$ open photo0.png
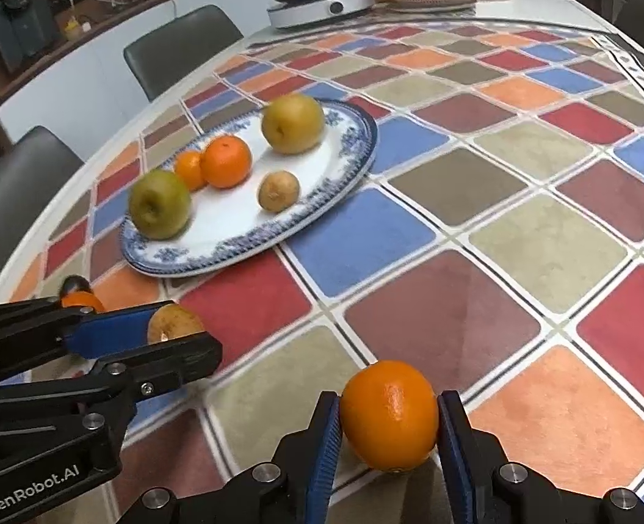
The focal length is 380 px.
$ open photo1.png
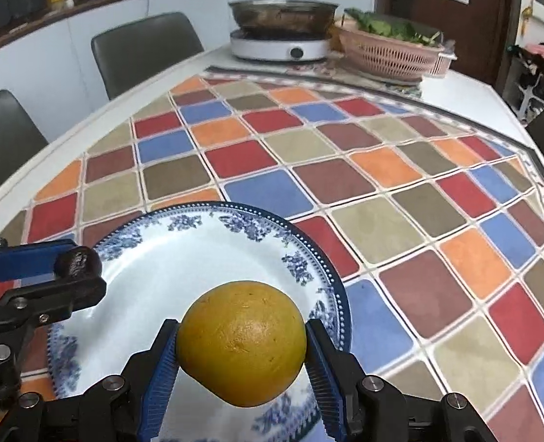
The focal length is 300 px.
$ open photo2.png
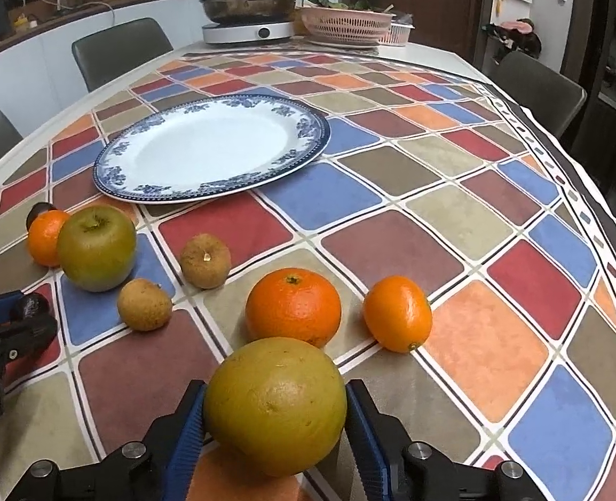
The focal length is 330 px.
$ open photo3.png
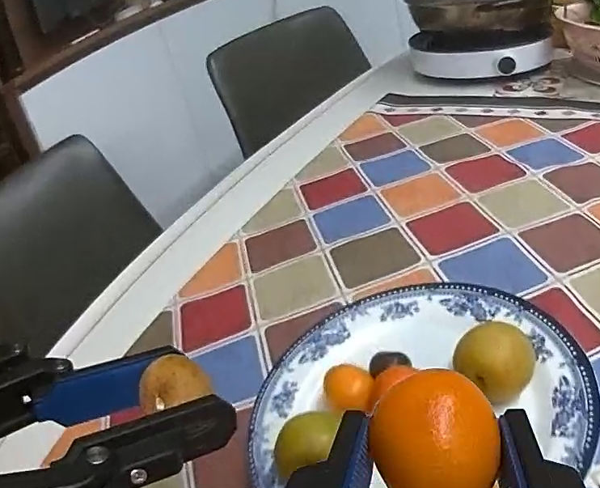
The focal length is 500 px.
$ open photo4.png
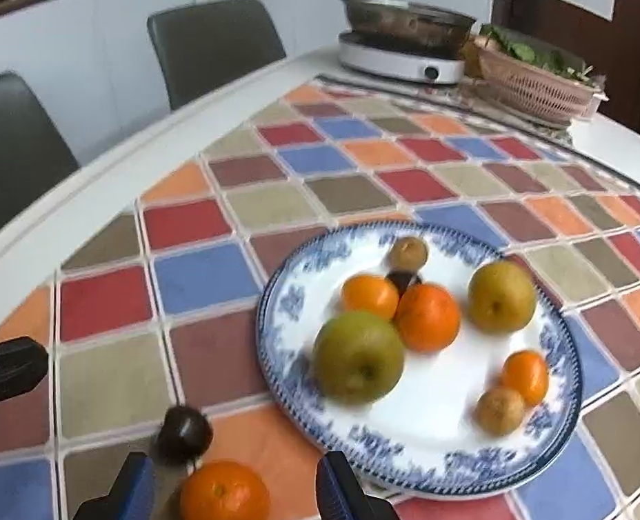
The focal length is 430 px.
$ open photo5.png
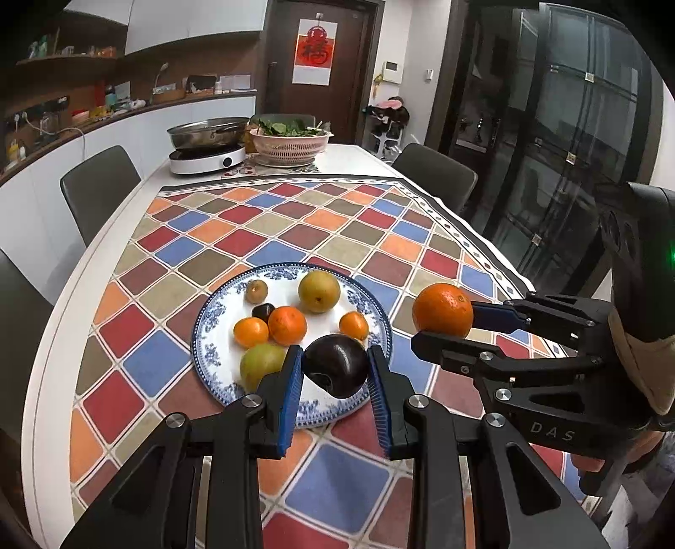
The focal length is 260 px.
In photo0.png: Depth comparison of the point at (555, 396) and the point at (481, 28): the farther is the point at (481, 28).
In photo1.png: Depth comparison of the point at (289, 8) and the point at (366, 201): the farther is the point at (289, 8).
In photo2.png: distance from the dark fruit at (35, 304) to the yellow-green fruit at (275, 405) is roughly 15 centimeters
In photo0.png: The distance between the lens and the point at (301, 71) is 47 centimeters.
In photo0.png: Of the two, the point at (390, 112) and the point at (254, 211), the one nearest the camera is the point at (254, 211).
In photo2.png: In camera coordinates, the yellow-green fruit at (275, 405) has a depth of 9 centimeters.
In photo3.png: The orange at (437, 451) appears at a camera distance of 10 centimeters.
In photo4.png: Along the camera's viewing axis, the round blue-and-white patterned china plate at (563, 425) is 21 centimeters out.
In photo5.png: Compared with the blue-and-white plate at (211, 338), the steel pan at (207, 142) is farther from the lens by 32 centimeters.
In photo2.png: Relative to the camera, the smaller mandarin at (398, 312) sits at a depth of 14 centimeters.
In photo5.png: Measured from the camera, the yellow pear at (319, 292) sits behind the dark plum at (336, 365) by 18 centimeters.
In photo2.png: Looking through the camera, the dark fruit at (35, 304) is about 13 centimeters away.
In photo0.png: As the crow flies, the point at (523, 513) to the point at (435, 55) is 48 centimeters.
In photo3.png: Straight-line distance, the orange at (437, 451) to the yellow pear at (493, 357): 18 centimeters.
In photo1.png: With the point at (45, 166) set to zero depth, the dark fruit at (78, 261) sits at -22 centimeters.
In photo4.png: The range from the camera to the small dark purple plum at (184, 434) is 18 centimeters.
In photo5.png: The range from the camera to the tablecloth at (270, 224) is 45 centimeters.
